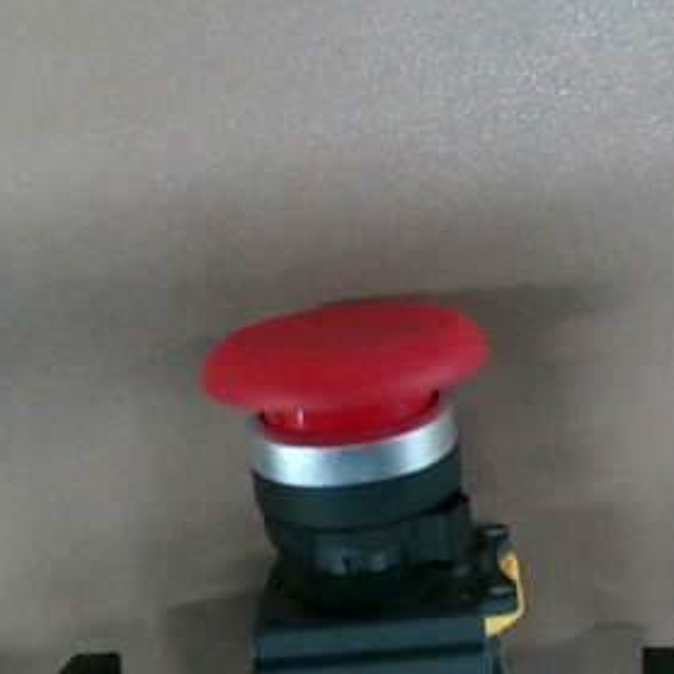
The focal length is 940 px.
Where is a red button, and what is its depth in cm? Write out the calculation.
Pixel: (338, 374)
Endpoints: (202, 372), (473, 372)
Apparent size = 473 - 202 = 271 px
Real size ≈ 3.8 cm
Depth = focal length * real size / apparent size = 940 * 3.8 / 271 = 13.2 cm
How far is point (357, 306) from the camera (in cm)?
14.8
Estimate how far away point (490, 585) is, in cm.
13.5
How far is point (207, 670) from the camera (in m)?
0.161
